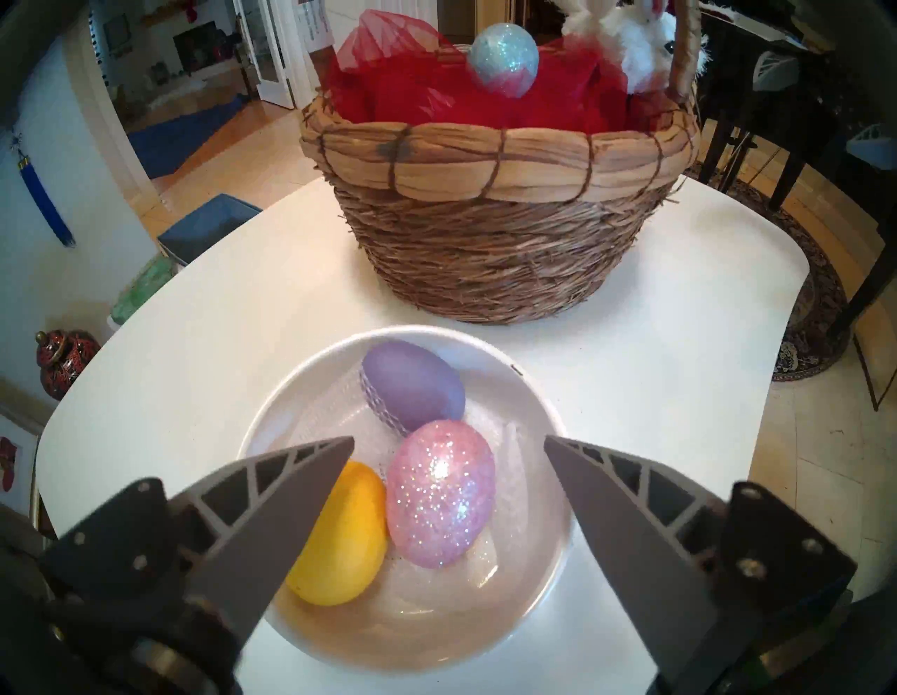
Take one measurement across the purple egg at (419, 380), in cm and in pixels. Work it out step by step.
True span ≈ 4.4 cm
Endpoints: (365, 396), (456, 370)
Span in the image = √((456 - 365)² + (396 - 370)²) = 95 px
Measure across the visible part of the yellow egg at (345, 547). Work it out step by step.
True span ≈ 5.1 cm
Endpoints: (316, 605), (381, 480)
Span in the image = √((381 - 316)² + (605 - 480)²) = 141 px
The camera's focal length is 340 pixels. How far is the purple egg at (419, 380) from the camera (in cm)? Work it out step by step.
Depth = focal length × true span / span in the image = 340 × 4.4 / 95 = 15.7 cm
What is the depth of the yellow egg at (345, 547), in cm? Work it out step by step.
Depth = focal length × true span / span in the image = 340 × 5.1 / 141 = 12.3 cm
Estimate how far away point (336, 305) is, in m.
0.25
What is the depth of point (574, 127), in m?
0.18
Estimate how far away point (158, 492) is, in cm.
6.1
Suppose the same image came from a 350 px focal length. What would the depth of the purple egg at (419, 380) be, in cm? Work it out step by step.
Depth = focal length × true span / span in the image = 350 × 4.4 / 95 = 16.2 cm
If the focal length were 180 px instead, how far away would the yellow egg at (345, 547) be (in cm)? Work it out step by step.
Depth = focal length × true span / span in the image = 180 × 5.1 / 141 = 6.5 cm
